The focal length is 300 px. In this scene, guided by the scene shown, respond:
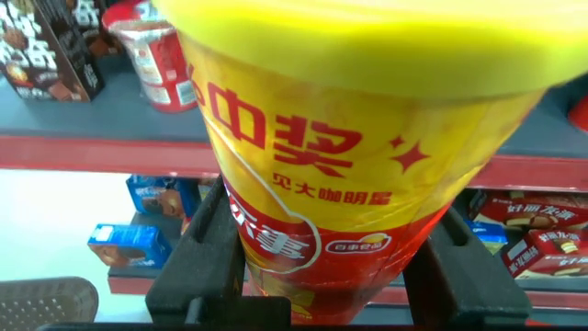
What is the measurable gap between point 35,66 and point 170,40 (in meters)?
0.174

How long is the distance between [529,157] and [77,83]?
1.724 ft

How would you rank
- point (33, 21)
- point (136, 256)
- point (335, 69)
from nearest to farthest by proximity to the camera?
point (335, 69), point (33, 21), point (136, 256)

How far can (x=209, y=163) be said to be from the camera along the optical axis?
34.7 centimetres

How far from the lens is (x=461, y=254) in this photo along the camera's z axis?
0.250ft

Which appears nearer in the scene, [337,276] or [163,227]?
[337,276]

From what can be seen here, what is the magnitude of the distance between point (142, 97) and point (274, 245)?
37.8 centimetres

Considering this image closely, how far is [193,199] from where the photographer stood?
690 millimetres

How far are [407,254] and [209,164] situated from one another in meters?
0.300

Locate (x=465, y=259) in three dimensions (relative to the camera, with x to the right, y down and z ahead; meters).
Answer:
(0.042, 0.022, 0.075)

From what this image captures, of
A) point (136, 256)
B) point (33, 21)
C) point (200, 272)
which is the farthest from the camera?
point (136, 256)

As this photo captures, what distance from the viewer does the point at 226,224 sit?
0.085 m

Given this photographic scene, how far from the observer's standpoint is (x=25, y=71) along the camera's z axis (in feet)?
1.138

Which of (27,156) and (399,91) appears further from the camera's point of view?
(27,156)

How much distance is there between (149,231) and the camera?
24.15 inches

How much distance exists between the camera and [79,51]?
1.156ft

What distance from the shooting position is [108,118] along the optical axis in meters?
0.359

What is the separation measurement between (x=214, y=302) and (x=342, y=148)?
4.4cm

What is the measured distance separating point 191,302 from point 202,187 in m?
0.638

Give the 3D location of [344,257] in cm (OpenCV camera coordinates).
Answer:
(1.1, 1.9, 6.8)

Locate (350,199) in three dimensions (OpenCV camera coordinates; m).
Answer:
(0.010, 0.005, 0.053)

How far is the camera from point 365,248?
65 mm

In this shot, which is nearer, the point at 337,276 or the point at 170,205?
the point at 337,276
